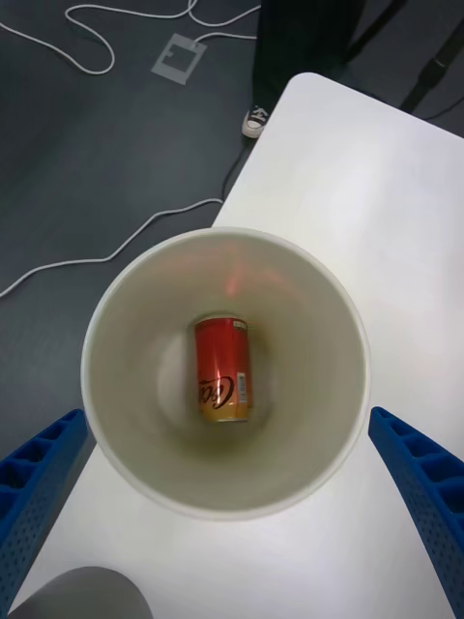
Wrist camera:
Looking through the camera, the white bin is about 27.5 centimetres away.
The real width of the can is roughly 6.1 centimetres.
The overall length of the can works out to 11.8 centimetres.
